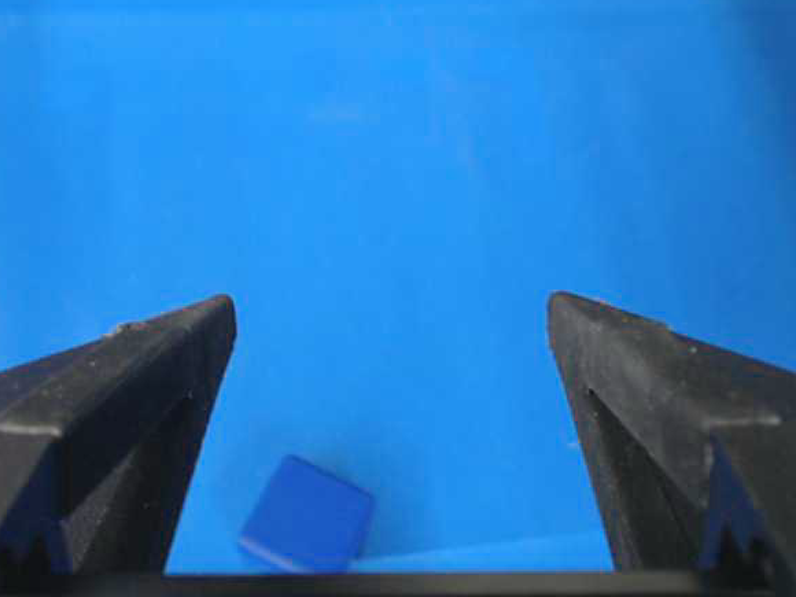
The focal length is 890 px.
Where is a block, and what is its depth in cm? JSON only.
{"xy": [308, 533], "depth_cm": 34.6}
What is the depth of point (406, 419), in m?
0.40
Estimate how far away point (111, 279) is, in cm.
41.1
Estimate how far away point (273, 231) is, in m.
0.43
